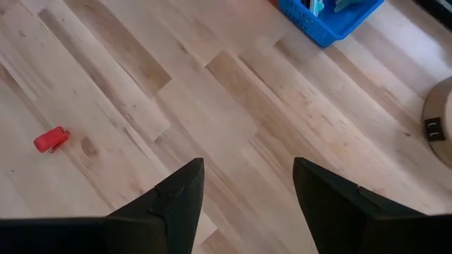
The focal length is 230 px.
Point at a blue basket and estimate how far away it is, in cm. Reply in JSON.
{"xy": [344, 18], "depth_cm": 31.8}
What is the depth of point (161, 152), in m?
0.313
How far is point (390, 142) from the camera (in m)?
0.295
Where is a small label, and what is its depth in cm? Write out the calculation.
Position in the image: (432, 123)
Edges: (431, 119), (436, 140)
Apparent size = √((436 − 431)² + (140 − 119)²) = 22 px
Physical size ≈ 2.7 cm
Depth = focal length × physical size / apparent size = 230 × 2.7 / 22 = 28.2 cm
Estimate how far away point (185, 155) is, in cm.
31.0
